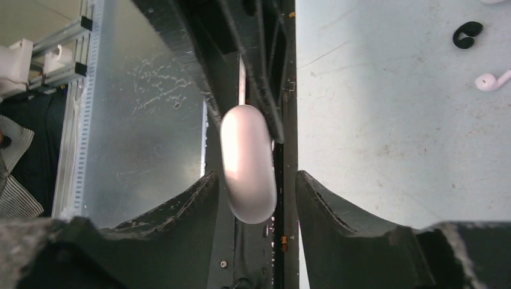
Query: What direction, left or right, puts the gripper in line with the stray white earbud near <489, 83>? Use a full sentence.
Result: To center on the stray white earbud near <489, 83>, the arm must translate right.
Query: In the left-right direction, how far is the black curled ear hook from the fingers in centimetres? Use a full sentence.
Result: The left/right displacement of the black curled ear hook relative to the tool tip is 22.2 cm to the right.
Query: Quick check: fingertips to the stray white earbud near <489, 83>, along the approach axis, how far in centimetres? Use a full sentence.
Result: The approach-axis offset between the TCP and the stray white earbud near <489, 83> is 12.4 cm.
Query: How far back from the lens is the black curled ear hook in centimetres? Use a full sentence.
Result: From where the picture was taken, the black curled ear hook is about 26.6 cm away.
